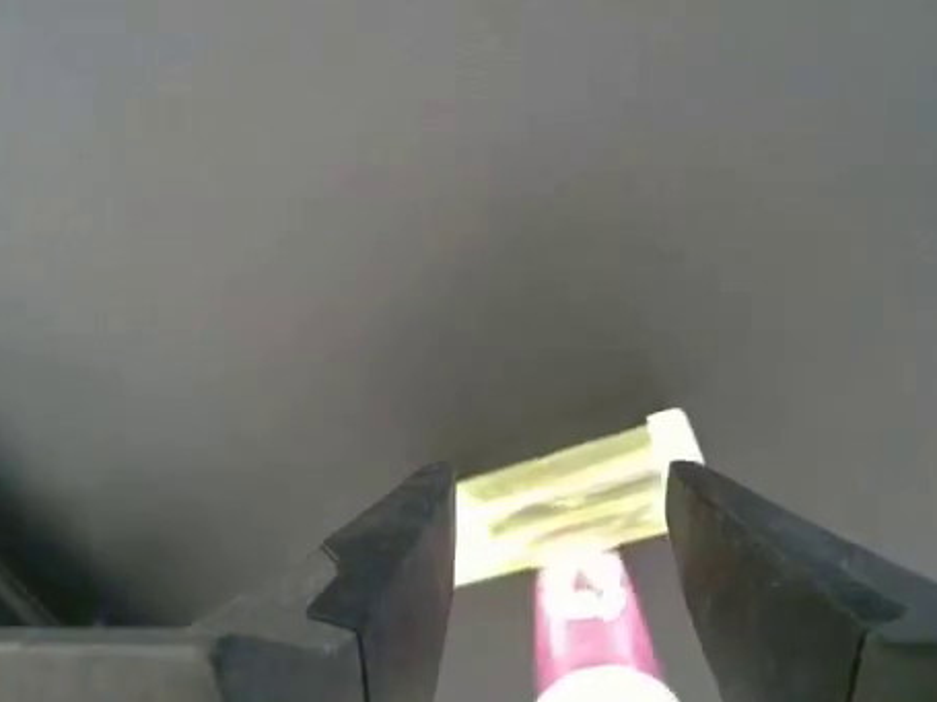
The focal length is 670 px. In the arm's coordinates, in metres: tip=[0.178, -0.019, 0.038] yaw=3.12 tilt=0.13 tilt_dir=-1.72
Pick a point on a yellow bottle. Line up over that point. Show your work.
Yellow bottle: at (575, 490)
Spot straight below the gripper: (532, 408)
Gap right in the image ≈ 0.008 m
Gap up in the image ≈ -0.012 m
Image right, in the arm's axes = (cos(yaw), sin(yaw)) = (cos(3.12), sin(3.12)) = (-1.000, 0.022)
Image up, in the arm's axes = (-sin(yaw), cos(yaw)) = (-0.022, -1.000)
Move = gap right × image right + gap up × image up = 0.008 × (-1.000, 0.022) + (-0.012) × (-0.022, -1.000) = (-0.008, 0.012) m
Target = tip + move = (0.178, -0.019) + (-0.008, 0.012) = (0.170, -0.007) m
Distance to move = √((-0.008)² + 0.012²) = 0.014 m
Lined up to begin with (within 0.02 m)? 0.014 < 0.02, so yes
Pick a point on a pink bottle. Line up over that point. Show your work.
Pink bottle: at (581, 616)
Spot straight below the gripper: (532, 408)
Gap right in the image ≈ 0.007 m
Gap up in the image ≈ -0.029 m
Image right, in the arm's axes = (cos(yaw), sin(yaw)) = (cos(3.12), sin(3.12)) = (-1.000, 0.022)
Image up, in the arm's axes = (-sin(yaw), cos(yaw)) = (-0.022, -1.000)
Move = gap right × image right + gap up × image up = 0.007 × (-1.000, 0.022) + (-0.029) × (-0.022, -1.000) = (-0.006, 0.029) m
Target = tip + move = (0.178, -0.019) + (-0.006, 0.029) = (0.172, 0.010) m
Distance to move = √((-0.006)² + 0.029²) = 0.030 m
Lined up to begin with (within 0.02 m)? 0.030 ≥ 0.02, so no
